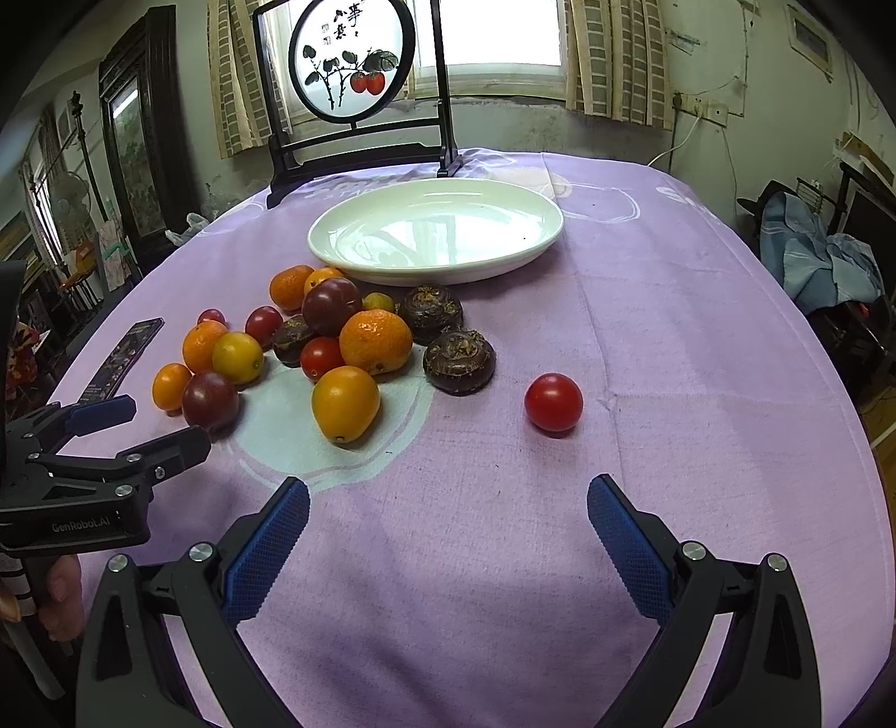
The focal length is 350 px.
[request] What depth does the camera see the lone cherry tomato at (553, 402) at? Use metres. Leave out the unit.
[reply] 0.164
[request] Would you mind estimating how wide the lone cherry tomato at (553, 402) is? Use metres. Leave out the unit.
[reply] 0.031
